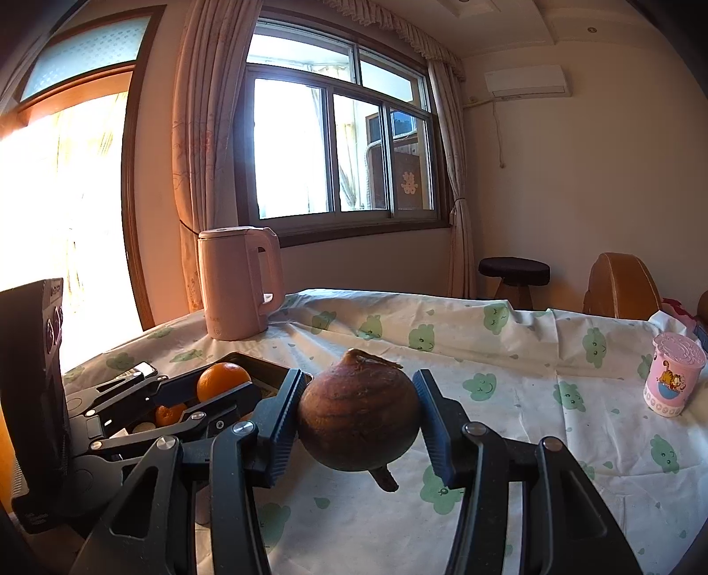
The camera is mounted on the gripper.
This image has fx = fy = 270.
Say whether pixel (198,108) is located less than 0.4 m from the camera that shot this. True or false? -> False.
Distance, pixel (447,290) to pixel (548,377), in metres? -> 2.18 m.
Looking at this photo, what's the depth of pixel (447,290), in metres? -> 2.39 m.
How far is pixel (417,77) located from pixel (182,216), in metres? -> 2.37 m.
